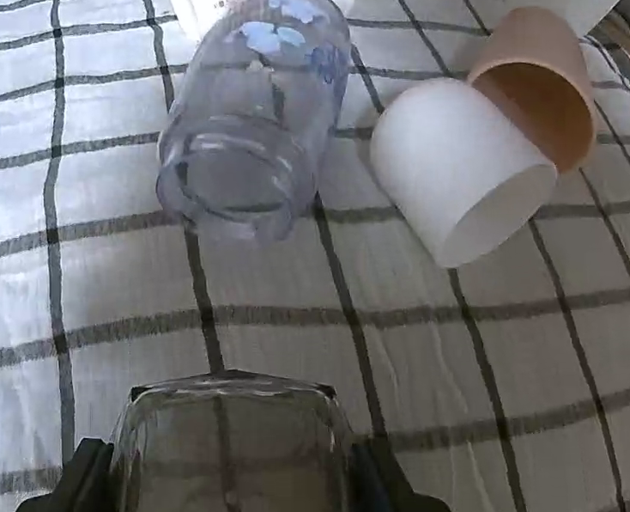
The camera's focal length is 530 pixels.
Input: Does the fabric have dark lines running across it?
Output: Yes, it does.
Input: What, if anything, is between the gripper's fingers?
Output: A clear, see-through object with a rounded, boxy shape is between the black fingers.
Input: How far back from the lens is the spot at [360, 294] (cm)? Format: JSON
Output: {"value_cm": 20.7}
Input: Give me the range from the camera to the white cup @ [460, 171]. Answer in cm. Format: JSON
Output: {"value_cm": 18.0}
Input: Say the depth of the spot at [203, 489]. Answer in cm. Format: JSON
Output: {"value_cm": 9.4}
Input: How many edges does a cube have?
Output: A cube has 12 edges.
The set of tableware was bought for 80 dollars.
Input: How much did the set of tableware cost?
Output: The set of tableware cost 80 dollars.
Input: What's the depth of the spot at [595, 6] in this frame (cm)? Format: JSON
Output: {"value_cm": 28.0}
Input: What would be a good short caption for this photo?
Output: Several household containers lie on a checked cloth in front of a gripper.
